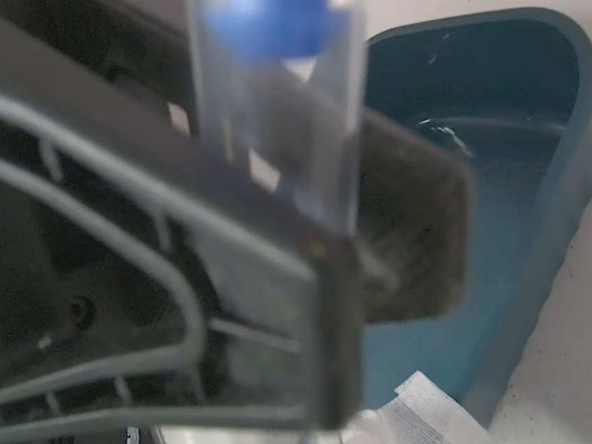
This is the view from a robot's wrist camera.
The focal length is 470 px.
* **viewer distance to the spot at pixel (x=579, y=327):** 214 mm
* **viewer distance to the spot at pixel (x=535, y=107):** 266 mm
* **viewer distance to the spot at pixel (x=576, y=388):** 204 mm
